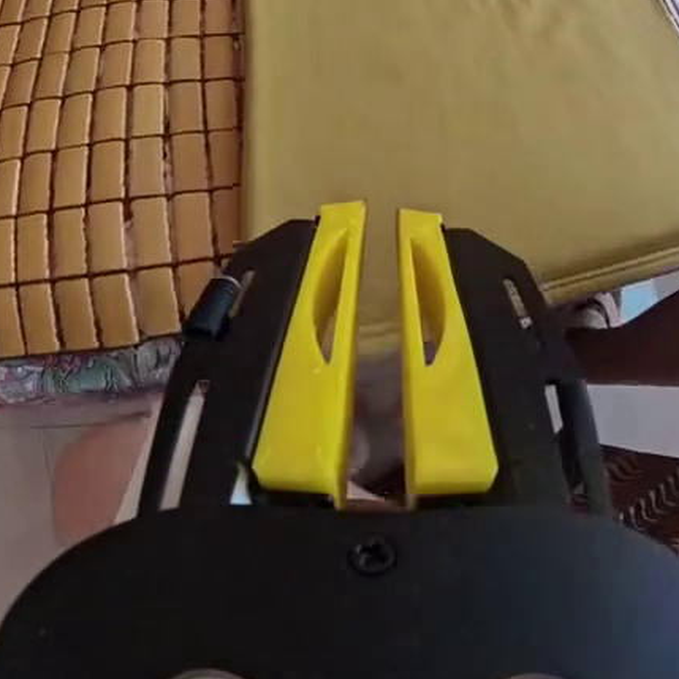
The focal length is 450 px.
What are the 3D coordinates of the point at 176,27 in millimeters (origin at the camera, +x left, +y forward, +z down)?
(119, 242, -202)

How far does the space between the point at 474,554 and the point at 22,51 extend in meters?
0.368

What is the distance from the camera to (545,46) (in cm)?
27.3

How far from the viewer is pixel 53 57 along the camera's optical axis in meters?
0.228

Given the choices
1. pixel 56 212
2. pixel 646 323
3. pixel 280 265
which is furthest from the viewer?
pixel 646 323

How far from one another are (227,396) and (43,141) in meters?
0.251

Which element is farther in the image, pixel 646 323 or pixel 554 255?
pixel 646 323

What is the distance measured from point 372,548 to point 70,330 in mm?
226

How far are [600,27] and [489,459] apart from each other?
0.413m

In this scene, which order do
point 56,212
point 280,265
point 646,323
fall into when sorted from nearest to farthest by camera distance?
point 280,265, point 56,212, point 646,323

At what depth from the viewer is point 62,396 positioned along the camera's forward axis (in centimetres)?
26.0

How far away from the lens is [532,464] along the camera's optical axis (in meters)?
0.067

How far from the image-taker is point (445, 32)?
26.2 centimetres

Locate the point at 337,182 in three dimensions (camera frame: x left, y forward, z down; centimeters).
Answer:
(0.2, 24.1, -8.7)

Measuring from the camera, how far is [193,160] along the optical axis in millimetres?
236

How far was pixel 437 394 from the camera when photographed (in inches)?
3.06

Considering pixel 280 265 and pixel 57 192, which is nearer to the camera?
pixel 280 265

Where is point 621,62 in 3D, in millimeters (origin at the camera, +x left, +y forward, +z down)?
(-245, 280, -225)

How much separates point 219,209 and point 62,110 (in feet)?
0.428

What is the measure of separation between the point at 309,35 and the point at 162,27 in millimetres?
105

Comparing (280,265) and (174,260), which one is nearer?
(280,265)

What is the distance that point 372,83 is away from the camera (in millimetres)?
250

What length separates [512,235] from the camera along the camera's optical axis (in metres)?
0.254
